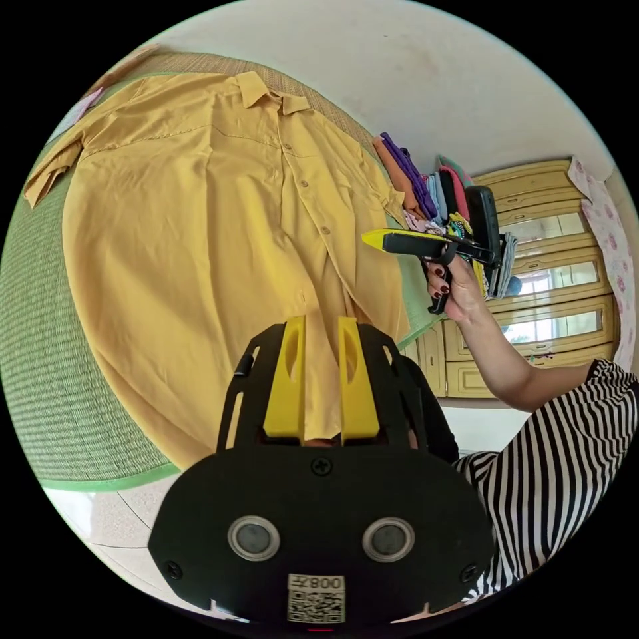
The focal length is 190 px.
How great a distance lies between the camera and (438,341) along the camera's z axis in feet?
4.693

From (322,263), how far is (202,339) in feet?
0.609

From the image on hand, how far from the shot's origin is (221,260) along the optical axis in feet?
0.561

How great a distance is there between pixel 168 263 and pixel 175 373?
0.100 meters

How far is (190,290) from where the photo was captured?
0.483ft

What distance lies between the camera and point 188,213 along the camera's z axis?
147 mm

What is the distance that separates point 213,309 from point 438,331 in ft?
5.502

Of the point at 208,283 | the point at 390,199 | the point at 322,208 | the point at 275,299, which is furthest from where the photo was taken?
the point at 390,199

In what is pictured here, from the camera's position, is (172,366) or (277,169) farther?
(277,169)

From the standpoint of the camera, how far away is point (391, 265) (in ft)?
1.275

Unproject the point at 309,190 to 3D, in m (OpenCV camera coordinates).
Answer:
(-0.020, -0.231, 0.272)

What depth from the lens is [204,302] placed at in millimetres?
155

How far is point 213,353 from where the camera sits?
0.154 meters

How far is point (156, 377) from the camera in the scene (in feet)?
0.388

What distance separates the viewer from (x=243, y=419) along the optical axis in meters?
0.064

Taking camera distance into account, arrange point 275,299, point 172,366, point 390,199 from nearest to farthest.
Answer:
point 172,366 < point 275,299 < point 390,199

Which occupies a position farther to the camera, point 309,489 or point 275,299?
point 275,299

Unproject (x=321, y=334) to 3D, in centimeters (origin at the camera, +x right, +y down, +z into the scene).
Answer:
(0.1, 1.1, 23.3)

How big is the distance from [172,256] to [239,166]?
0.551ft

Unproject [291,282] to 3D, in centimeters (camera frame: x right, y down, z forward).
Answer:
(-3.6, -5.2, 22.1)

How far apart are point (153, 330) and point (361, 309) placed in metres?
0.273

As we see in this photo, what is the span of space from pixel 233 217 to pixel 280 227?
65 millimetres

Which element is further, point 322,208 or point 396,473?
point 322,208
